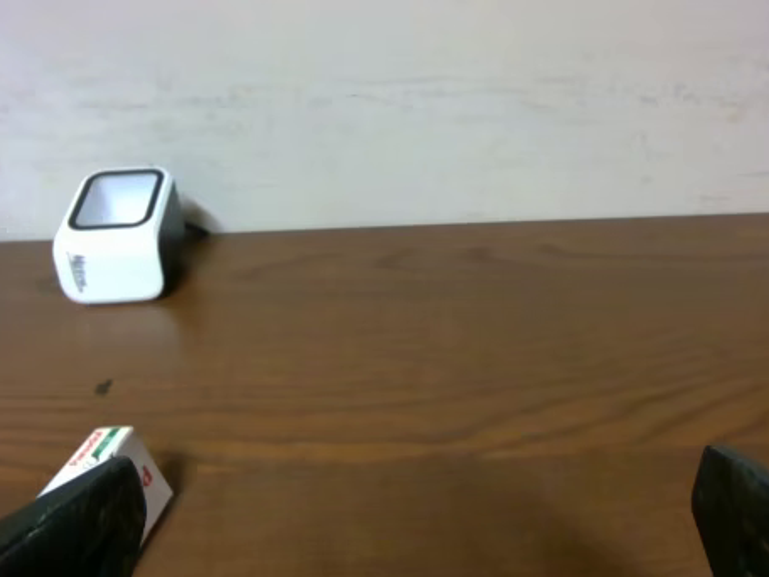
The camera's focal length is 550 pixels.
the small white box-shaped scanner left-right relation to gripper = left
the box seen at [112, 441] horizontal side vs hand = left
the box seen at [112, 441] depth from viewpoint (inches) = 10
gripper advance to level with the small white box-shaped scanner (inches) = 14
